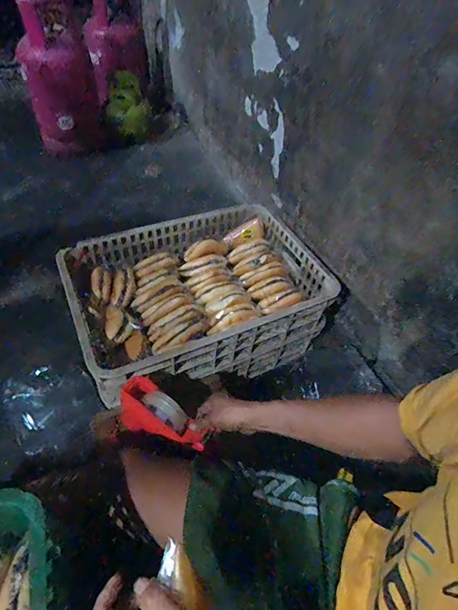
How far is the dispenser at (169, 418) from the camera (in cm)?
66.8
